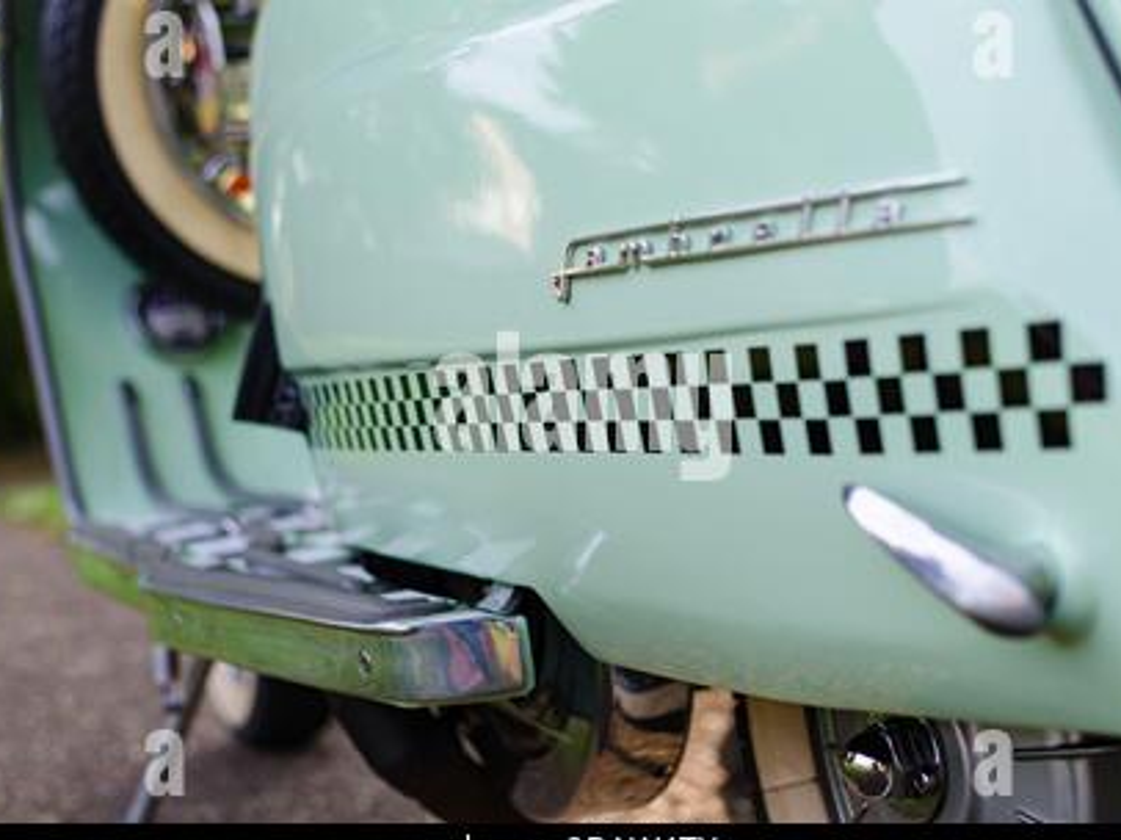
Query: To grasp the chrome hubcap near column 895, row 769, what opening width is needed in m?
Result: 0.04 m.
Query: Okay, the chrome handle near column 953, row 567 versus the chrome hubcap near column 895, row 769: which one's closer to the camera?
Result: The chrome handle.
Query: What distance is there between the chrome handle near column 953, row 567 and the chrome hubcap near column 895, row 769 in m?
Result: 0.19 m.
